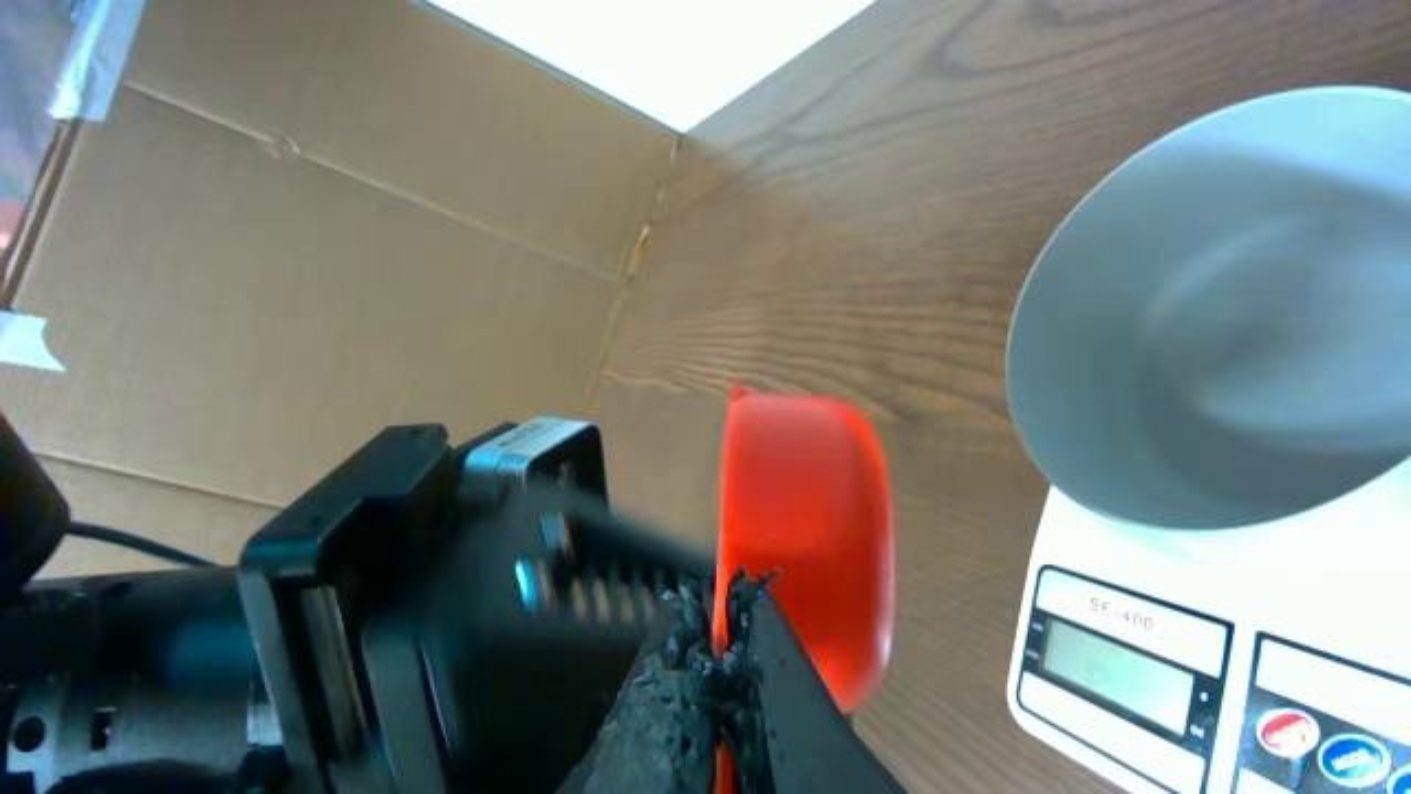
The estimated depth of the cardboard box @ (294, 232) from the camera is 0.80 metres.
